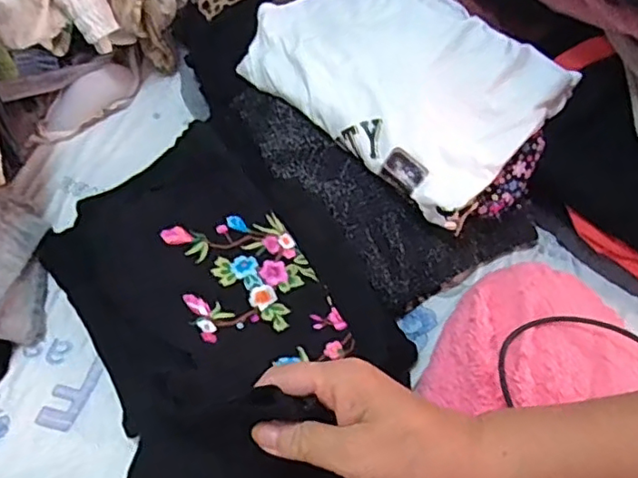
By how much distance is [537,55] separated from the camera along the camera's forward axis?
62.7cm

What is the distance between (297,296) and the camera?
2.024 feet

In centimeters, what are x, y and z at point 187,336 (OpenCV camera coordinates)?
(-12.2, 9.4, 58.8)

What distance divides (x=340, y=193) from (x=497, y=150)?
169 mm

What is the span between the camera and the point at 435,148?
61.3 centimetres

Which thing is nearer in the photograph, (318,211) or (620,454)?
(620,454)

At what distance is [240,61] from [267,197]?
18.4 centimetres

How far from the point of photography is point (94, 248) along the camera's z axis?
2.138 ft

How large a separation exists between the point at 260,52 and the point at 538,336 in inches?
17.16

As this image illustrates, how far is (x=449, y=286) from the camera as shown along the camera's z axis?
655 mm

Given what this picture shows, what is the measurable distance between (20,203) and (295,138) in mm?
318

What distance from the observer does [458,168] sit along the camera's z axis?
0.61 meters

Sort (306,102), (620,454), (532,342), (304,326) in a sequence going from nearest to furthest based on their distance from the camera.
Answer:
1. (620,454)
2. (532,342)
3. (304,326)
4. (306,102)

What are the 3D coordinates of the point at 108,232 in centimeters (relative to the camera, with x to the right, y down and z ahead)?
(-21.0, -0.5, 64.6)

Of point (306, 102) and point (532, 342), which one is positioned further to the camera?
point (306, 102)

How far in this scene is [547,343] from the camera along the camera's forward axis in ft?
1.61

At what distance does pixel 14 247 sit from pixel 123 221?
0.448 feet

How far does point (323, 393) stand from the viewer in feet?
1.06

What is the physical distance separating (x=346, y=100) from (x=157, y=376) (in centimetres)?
32.8

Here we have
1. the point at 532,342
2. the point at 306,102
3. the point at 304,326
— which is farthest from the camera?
the point at 306,102

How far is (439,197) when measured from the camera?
60.0cm

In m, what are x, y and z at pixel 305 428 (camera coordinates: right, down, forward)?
(-0.007, 0.102, 0.322)

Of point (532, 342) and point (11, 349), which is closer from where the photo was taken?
point (532, 342)
